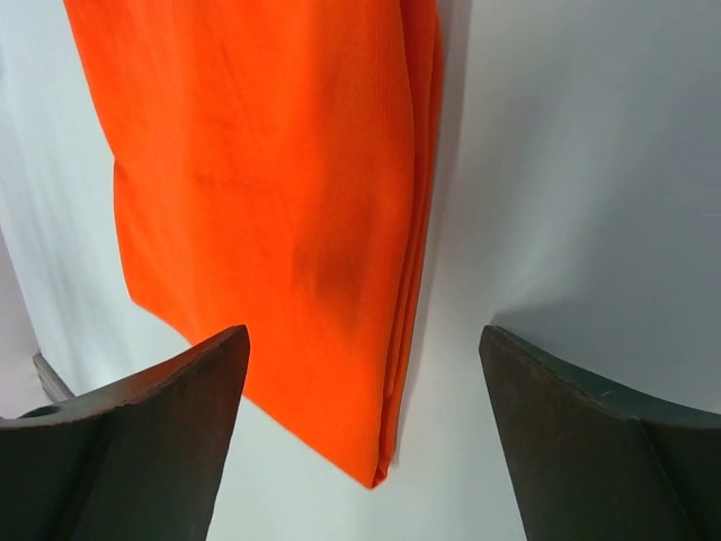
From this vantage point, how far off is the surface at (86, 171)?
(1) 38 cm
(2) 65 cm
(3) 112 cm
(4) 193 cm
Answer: 1
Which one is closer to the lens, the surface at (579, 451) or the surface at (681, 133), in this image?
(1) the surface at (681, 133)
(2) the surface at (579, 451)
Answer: 2
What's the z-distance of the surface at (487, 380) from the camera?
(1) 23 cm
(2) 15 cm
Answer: 2
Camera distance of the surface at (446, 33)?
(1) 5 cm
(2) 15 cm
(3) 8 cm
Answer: 2
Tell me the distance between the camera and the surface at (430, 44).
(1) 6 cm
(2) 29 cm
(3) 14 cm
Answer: 3
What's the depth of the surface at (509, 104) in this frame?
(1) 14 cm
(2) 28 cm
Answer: 1
